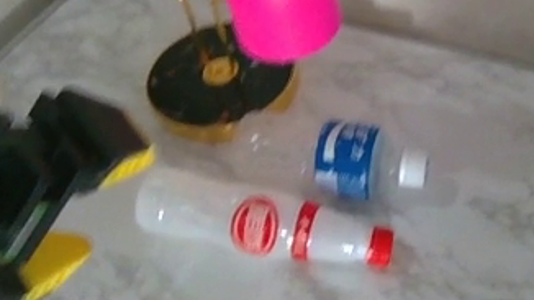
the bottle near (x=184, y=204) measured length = 0.20 meters.
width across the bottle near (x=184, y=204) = 0.05 meters.
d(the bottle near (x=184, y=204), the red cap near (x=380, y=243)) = 0.16 meters.
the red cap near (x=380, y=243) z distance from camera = 0.50 meters.
